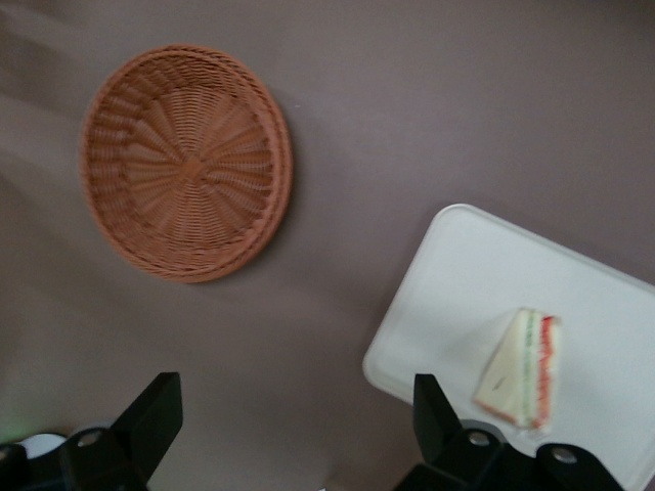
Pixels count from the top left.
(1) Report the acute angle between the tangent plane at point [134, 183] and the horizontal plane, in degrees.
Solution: 4
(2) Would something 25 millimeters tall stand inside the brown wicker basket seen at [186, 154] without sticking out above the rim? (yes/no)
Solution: yes
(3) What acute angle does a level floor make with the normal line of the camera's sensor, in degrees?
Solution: 78
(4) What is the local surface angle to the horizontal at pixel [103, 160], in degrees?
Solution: 55
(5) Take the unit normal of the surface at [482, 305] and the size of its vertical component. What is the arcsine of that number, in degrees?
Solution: 90
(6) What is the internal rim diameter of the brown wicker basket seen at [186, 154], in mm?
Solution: 272
